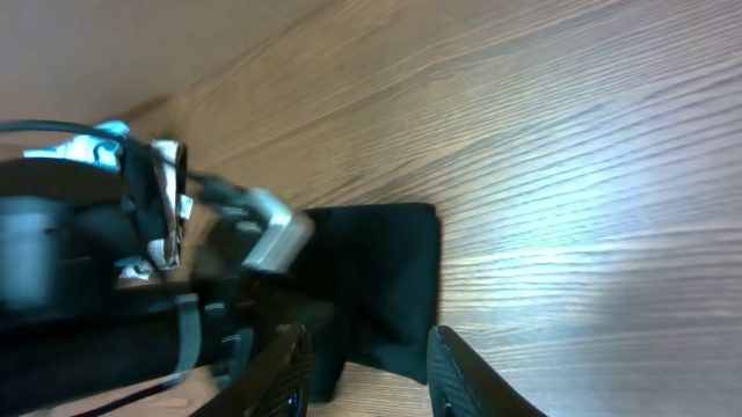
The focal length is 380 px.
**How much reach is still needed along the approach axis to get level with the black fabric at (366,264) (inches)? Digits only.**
11.9

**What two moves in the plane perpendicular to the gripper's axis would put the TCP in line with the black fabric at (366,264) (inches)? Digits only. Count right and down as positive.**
-0.1, 6.9

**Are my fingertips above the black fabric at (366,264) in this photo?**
no

